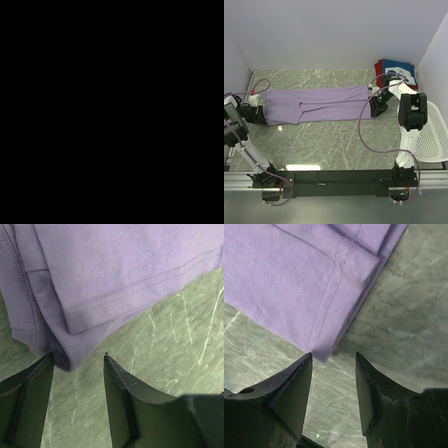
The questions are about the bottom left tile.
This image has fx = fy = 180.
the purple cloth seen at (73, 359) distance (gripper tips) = 1 cm
